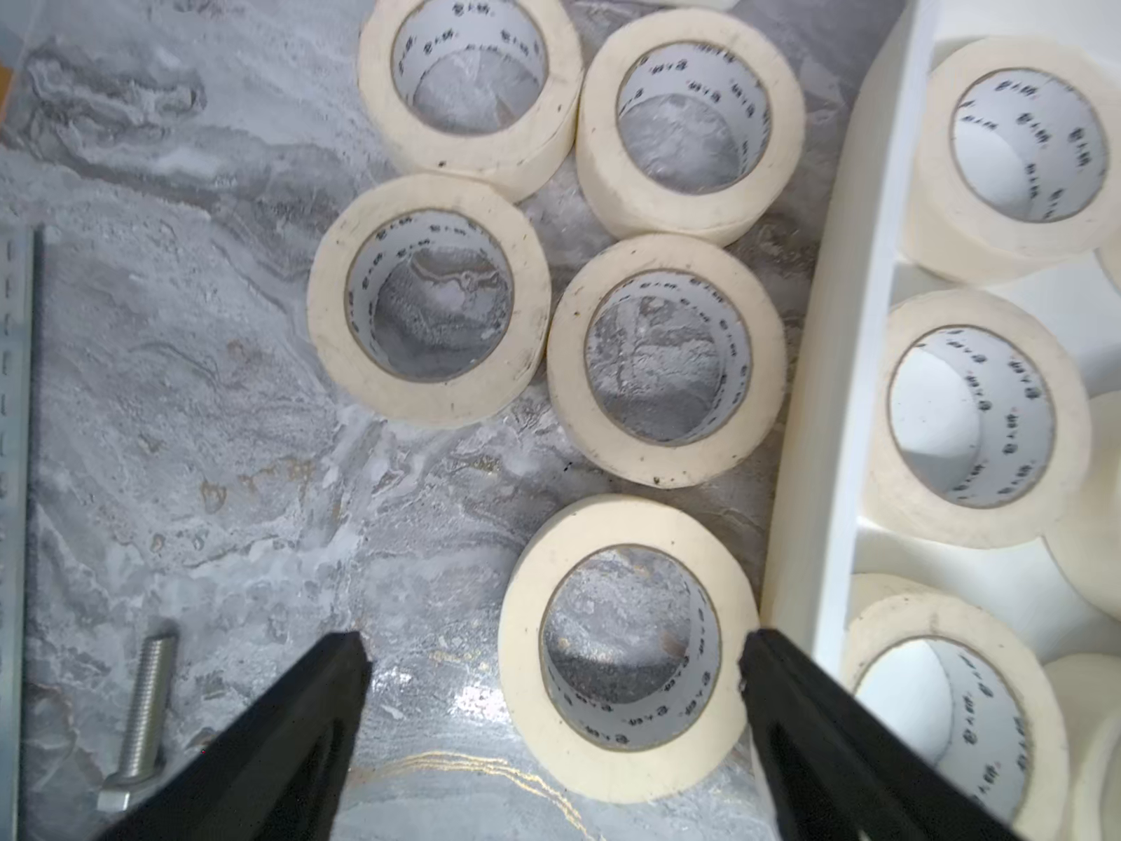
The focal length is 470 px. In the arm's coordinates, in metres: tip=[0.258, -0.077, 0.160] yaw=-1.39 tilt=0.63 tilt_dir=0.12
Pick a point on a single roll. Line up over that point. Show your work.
Single roll: pixel (627, 520)
Going straight down, the gripper lands at: (542, 561)
Error right in the picture ≈ 0.039 m
Error up in the picture ≈ 0.016 m
Picture right, in the arm's axes = (cos(yaw), sin(yaw)) = (cos(-1.39), sin(-1.39)) = (0.180, -0.984)
Picture up, in the arm's axes = (-sin(yaw), cos(yaw)) = (0.984, 0.180)
Move = error right × picture right + error up × picture up = 0.039 × (0.180, -0.984) + 0.016 × (0.984, 0.180) = (0.023, -0.035) m
New position = tip + move = (0.258, -0.077) + (0.023, -0.035) = (0.281, -0.112) m
Length of the move = √(0.023² + (-0.035)²) = 0.042 m
Already lined up (within 0.02 m)? 0.042 ≥ 0.02, so no
